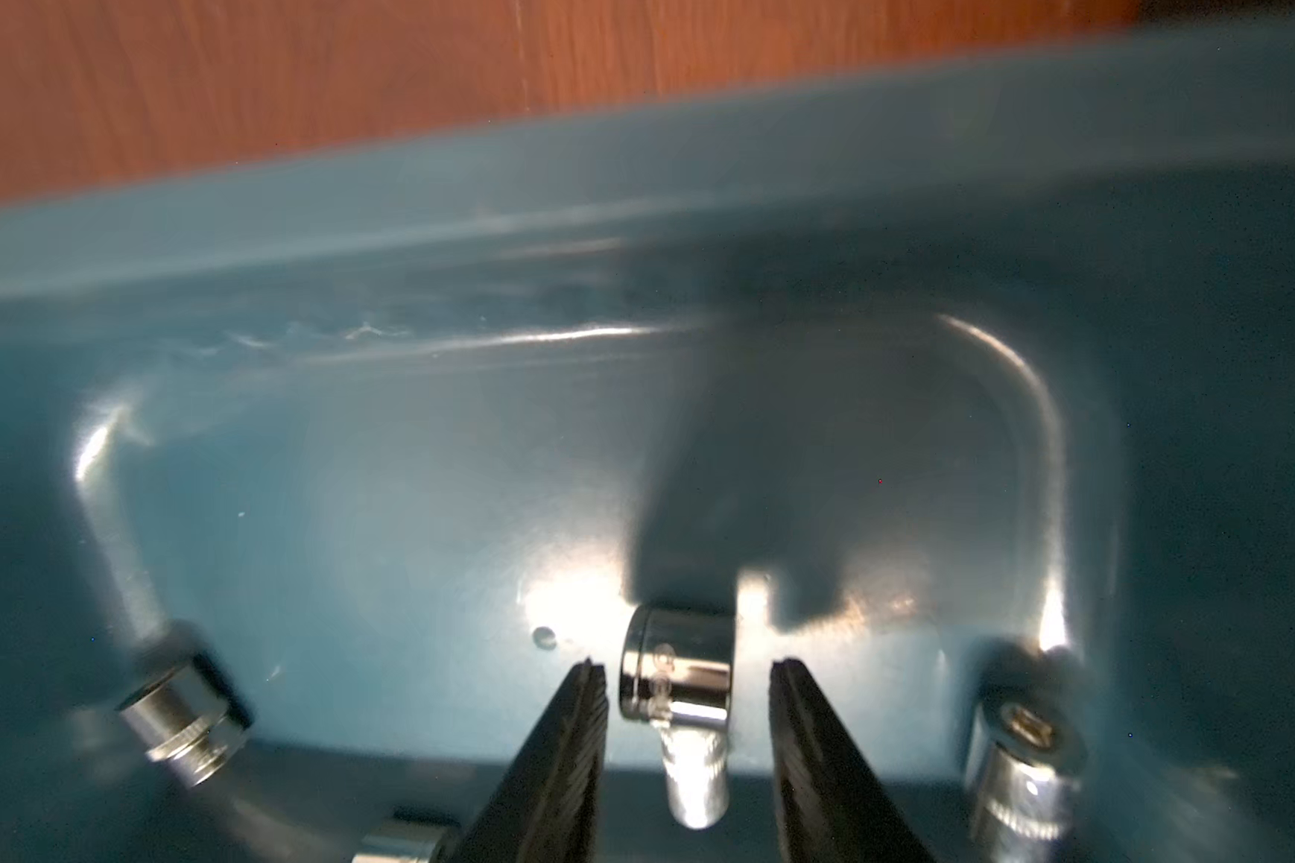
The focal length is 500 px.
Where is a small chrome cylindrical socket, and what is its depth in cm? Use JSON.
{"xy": [678, 656], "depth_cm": 9.8}
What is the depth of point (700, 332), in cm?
9.2
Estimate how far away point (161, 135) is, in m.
0.096
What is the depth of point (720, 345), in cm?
9.3
